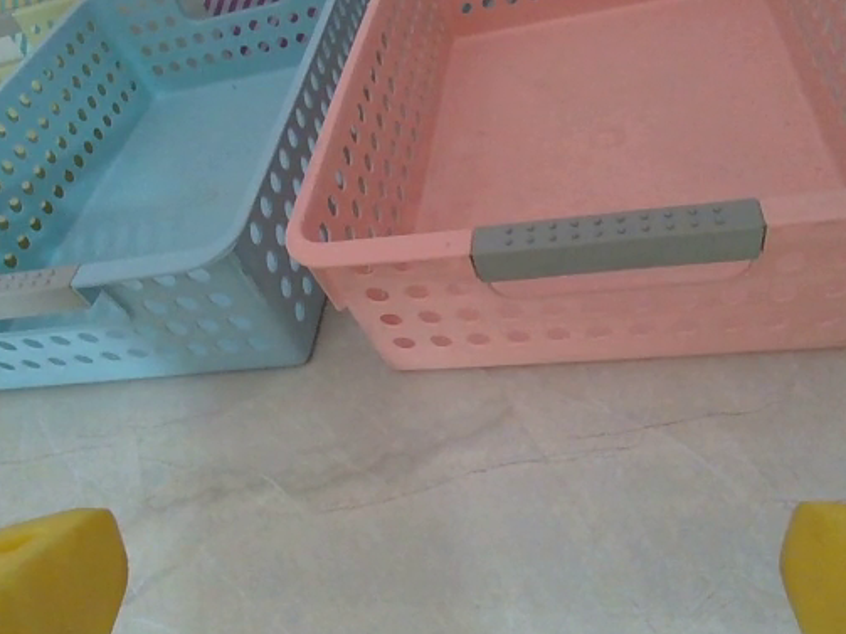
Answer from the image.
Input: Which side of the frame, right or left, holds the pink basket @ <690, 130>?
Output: right
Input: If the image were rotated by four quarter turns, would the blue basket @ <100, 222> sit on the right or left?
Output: left
